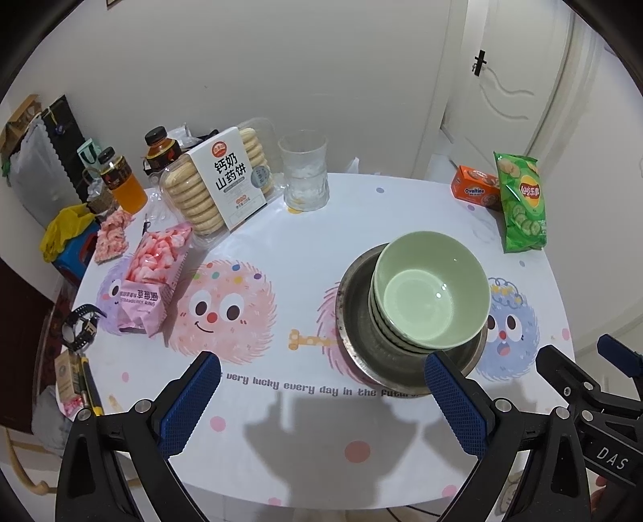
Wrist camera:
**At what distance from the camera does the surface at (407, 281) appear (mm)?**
approx. 256 millimeters

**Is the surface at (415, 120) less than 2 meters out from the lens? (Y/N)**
Y

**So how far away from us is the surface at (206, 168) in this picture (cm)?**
approx. 29.1 centimeters

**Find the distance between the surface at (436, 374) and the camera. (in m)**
approx. 0.094 meters

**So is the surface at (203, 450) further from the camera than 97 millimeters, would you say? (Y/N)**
Y

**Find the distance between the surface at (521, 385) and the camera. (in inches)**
approx. 9.8 inches

